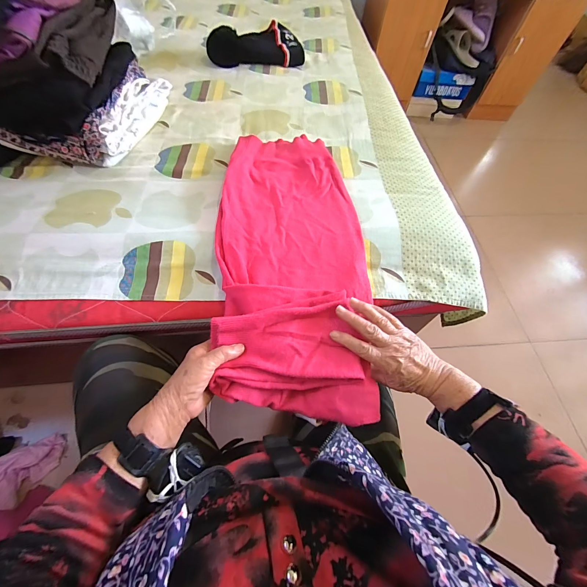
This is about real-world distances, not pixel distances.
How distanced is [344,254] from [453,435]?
0.307 meters

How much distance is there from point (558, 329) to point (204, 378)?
1.294 m

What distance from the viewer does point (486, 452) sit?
1.115ft

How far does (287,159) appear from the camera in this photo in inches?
23.79

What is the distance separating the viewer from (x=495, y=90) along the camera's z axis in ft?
5.028

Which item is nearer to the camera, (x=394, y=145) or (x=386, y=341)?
(x=386, y=341)

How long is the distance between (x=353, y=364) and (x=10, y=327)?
20.15 inches

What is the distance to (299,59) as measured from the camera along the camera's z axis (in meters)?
0.839

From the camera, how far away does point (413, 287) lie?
0.474m

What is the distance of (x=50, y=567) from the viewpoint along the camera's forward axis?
0.255 m

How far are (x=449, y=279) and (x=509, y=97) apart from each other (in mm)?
1779

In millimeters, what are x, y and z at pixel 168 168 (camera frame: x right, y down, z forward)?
(-264, -265, 597)

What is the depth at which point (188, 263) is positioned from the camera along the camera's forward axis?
478 millimetres

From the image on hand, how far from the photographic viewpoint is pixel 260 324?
0.406m

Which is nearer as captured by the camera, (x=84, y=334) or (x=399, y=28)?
(x=84, y=334)

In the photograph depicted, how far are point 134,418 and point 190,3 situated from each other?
1473 mm

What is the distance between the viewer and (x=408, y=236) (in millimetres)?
506

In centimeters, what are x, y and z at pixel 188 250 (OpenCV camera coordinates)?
(-18.1, -7.5, 48.5)

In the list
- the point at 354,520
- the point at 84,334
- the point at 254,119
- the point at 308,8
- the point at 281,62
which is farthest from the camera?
the point at 308,8

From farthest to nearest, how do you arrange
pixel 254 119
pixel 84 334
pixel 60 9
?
pixel 254 119, pixel 60 9, pixel 84 334

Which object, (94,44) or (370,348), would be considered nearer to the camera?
(370,348)

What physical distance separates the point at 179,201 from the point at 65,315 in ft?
0.887

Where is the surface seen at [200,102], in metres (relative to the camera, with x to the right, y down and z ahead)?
(-0.241, -0.495, 0.730)
